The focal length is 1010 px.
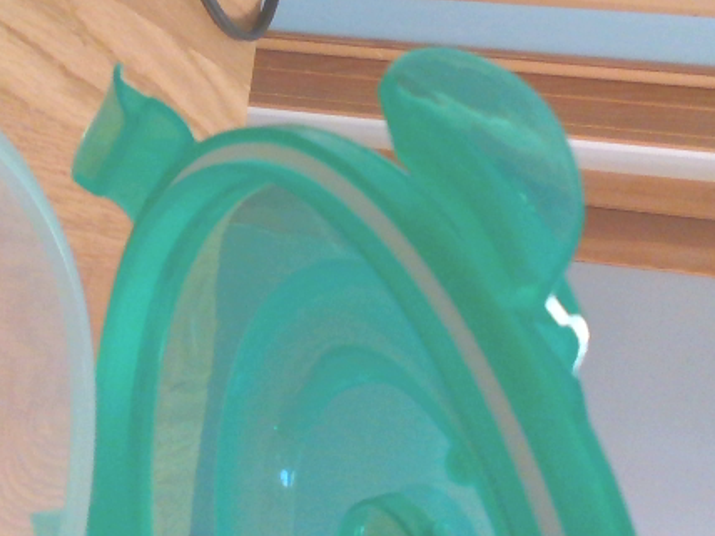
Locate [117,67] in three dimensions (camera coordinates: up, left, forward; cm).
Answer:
(7.7, 9.1, 38.2)

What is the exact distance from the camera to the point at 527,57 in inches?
67.66

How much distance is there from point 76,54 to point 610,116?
1.520 meters

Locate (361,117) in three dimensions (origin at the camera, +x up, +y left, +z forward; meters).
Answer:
(0.298, -0.008, 1.992)

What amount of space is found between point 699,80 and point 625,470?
0.793m

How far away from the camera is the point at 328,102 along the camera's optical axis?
2.016 m

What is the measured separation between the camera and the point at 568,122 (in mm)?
1805

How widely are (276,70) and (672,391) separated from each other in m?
0.995

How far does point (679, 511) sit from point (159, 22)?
1763mm

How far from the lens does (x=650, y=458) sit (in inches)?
77.91

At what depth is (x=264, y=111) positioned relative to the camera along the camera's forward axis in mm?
2098

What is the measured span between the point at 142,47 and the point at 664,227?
1651mm

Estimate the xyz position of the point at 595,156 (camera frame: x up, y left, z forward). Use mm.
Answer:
(206, -437, 1863)

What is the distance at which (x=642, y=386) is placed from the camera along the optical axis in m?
1.982

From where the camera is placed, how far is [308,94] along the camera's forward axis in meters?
2.029

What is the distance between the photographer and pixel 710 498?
191.8 centimetres

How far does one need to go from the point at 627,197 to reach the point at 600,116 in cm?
21.1

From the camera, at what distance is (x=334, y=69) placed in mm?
1995
